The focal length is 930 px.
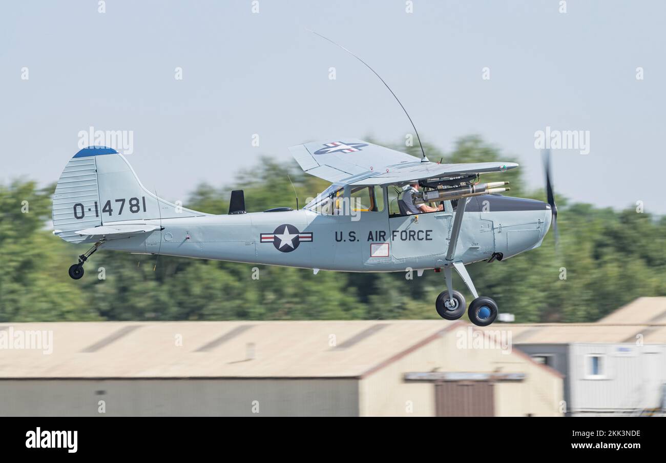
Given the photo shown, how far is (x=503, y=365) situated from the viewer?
78.3 ft

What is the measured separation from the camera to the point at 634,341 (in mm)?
28891

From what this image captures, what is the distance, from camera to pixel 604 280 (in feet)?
162

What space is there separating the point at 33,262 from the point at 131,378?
26.6 meters

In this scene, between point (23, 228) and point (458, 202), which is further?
point (23, 228)

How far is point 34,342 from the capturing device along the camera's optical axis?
25719mm

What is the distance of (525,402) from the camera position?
23.7 meters

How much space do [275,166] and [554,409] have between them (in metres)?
28.5

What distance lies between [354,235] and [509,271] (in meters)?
30.6

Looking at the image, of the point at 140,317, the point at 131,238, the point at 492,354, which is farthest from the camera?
the point at 140,317

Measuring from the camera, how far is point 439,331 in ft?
78.7

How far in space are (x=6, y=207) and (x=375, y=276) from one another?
2051 cm

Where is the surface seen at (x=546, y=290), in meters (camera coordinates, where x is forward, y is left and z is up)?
(47.88, -11.07, -3.05)

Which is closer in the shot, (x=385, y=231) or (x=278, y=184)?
(x=385, y=231)

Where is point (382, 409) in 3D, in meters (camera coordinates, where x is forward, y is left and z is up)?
(21.88, -1.17, -4.21)

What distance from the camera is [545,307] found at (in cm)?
4797

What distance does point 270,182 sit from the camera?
4869 cm

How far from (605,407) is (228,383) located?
1211 centimetres

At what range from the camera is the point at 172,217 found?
1698 centimetres

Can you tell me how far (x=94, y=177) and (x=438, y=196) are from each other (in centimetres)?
646

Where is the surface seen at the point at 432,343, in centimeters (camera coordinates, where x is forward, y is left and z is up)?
(2348, -253, -285)

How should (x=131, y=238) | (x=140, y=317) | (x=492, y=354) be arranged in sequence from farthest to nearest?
(x=140, y=317) → (x=492, y=354) → (x=131, y=238)

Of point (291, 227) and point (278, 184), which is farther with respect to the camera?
point (278, 184)
